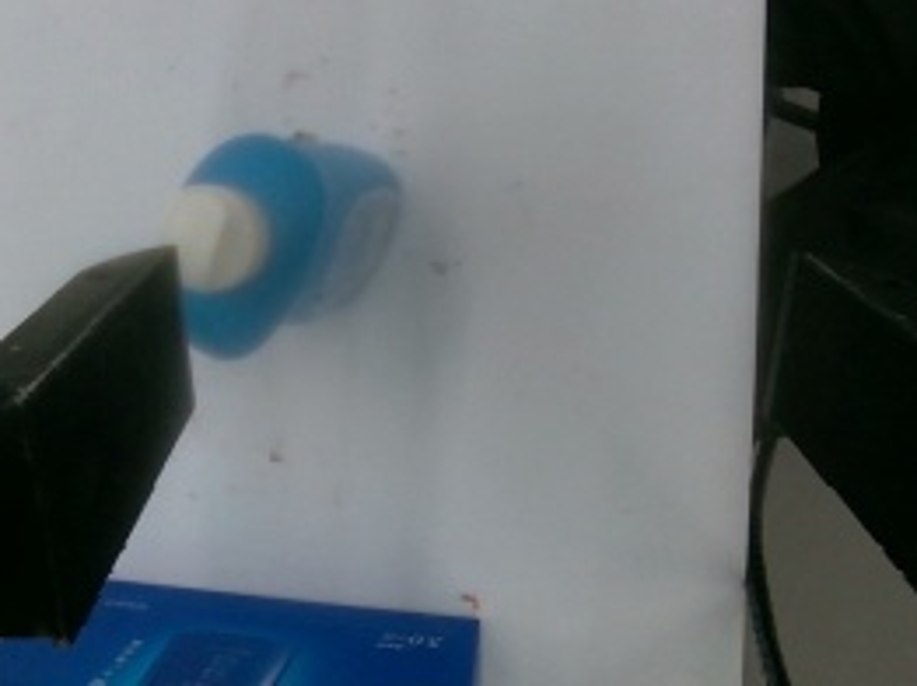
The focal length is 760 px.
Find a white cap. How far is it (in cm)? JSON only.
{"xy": [215, 222], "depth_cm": 22.0}
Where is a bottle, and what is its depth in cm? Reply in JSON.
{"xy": [281, 222], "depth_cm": 24.4}
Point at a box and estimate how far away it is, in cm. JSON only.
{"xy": [169, 635], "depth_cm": 40.1}
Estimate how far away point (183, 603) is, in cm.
43.3
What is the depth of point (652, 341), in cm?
39.6
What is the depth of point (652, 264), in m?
0.393
